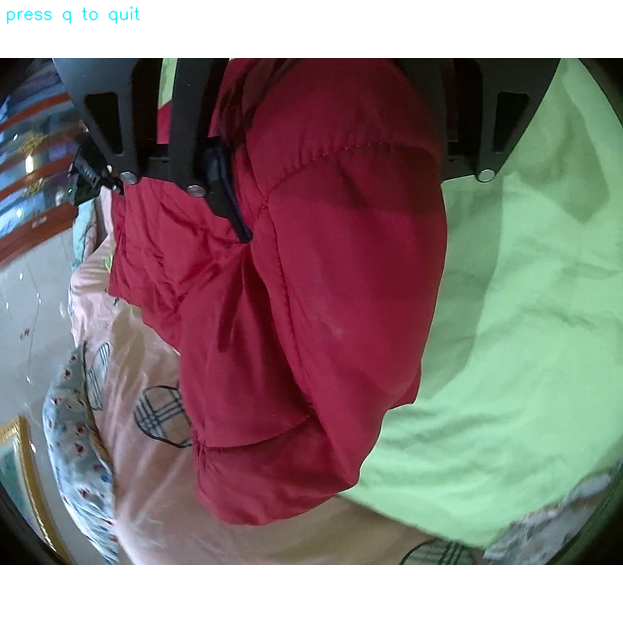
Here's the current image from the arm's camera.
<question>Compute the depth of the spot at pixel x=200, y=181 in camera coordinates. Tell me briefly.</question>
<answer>It's about 2.7 inches away.</answer>
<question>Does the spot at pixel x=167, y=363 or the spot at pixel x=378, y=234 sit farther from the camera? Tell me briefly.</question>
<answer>It's the spot at pixel x=167, y=363.</answer>
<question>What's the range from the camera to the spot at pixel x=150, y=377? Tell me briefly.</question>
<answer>I'd say 15.0 inches.</answer>
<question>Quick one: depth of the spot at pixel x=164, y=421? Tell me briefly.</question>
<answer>Approximately 12.3 inches.</answer>
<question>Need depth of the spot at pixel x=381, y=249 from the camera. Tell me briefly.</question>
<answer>2.4 inches.</answer>
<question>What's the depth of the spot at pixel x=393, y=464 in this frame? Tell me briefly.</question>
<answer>Looks like 7.5 inches.</answer>
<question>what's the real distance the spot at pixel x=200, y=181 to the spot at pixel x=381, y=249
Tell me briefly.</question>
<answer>roughly 2.5 inches</answer>
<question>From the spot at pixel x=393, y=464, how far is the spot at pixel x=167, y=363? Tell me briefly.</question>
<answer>Straight line: 17.2 inches.</answer>
